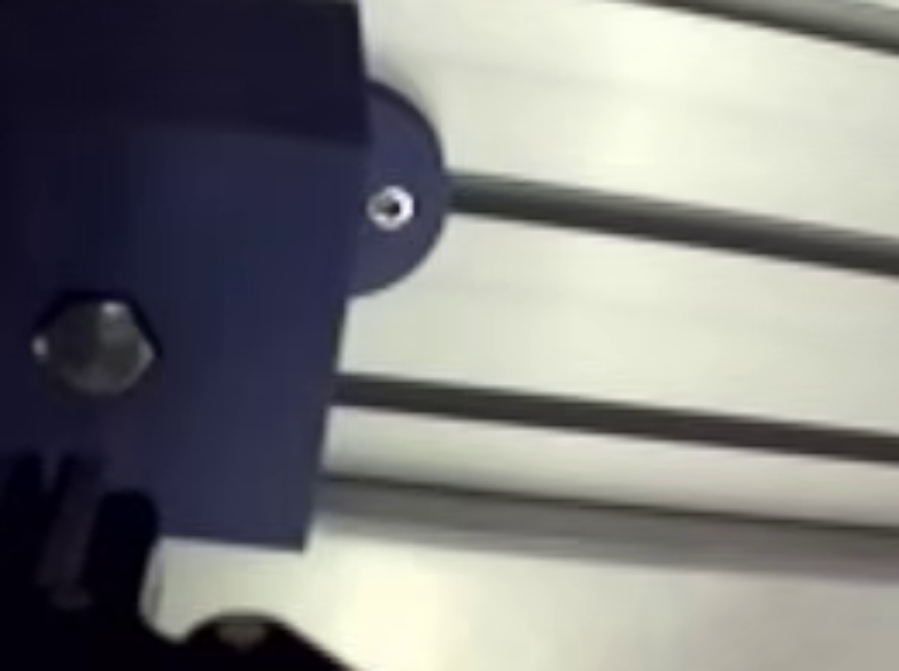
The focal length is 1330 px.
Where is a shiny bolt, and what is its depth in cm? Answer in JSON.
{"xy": [91, 345], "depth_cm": 19.8}
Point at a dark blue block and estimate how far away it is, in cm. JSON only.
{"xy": [105, 146], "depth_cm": 18.2}
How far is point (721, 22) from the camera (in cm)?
23.9
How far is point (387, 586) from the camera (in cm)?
30.5
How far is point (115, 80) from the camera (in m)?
0.192
